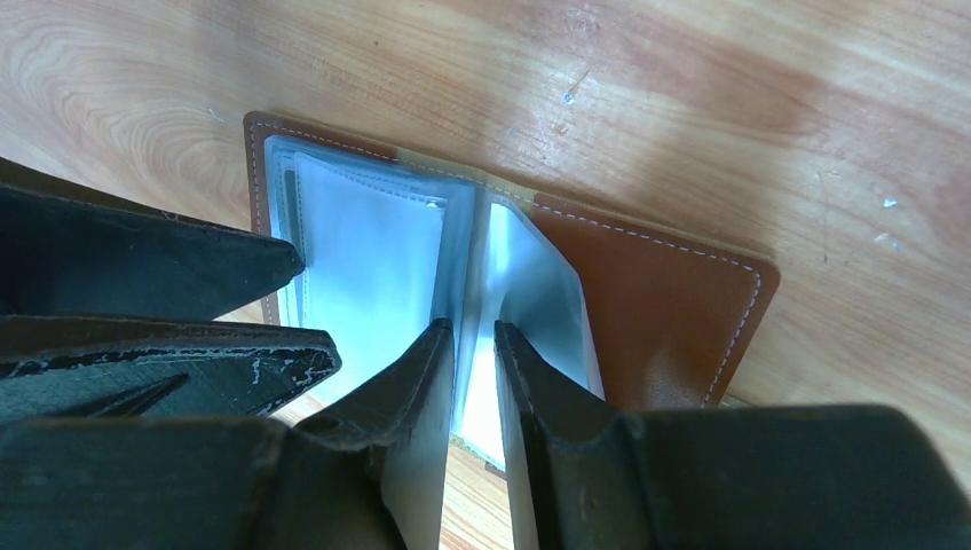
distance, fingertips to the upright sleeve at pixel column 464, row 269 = 2.1 centimetres
